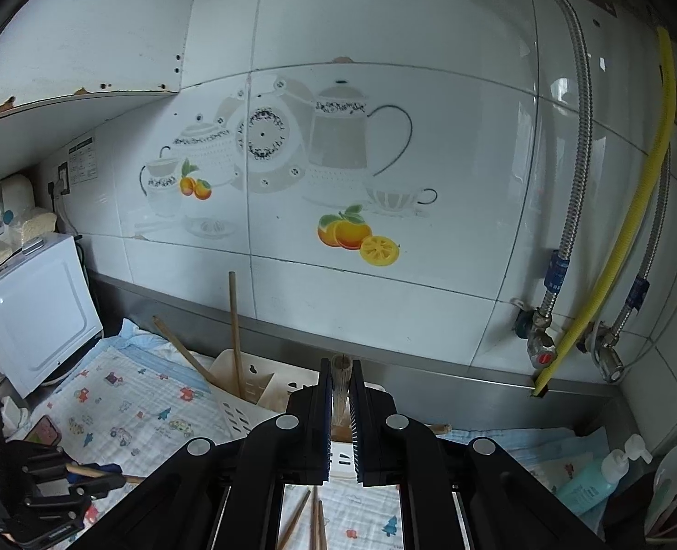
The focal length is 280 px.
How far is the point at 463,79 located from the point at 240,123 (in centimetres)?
26.4

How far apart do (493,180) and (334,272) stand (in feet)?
0.72

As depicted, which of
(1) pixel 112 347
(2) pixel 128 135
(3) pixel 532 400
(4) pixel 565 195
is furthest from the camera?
(1) pixel 112 347

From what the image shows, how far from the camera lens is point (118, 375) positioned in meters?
0.40

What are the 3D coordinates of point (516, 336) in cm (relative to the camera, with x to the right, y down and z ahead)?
(24.0, 7.8, 32.0)

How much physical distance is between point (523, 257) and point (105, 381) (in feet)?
2.33

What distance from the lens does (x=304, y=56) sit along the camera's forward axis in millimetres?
253

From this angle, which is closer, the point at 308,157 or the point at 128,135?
the point at 308,157

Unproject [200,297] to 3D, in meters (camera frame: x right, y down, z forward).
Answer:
(-0.239, 0.036, 0.450)

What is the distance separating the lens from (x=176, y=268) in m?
0.44

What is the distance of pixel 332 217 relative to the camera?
0.33 metres

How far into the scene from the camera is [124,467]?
0.25m

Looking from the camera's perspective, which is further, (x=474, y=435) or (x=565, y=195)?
(x=474, y=435)

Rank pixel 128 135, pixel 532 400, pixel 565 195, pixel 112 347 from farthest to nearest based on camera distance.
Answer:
pixel 112 347, pixel 128 135, pixel 532 400, pixel 565 195

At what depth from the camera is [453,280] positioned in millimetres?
319

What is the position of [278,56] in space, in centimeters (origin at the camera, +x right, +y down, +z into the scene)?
(-7.0, -26.2, 25.8)

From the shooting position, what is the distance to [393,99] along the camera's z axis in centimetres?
25.4

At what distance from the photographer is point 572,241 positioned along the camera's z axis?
218mm

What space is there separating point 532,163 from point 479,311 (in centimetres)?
19.2

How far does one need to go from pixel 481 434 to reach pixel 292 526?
12.49 inches

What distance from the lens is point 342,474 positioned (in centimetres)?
29.7

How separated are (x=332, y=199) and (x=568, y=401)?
18.37 inches
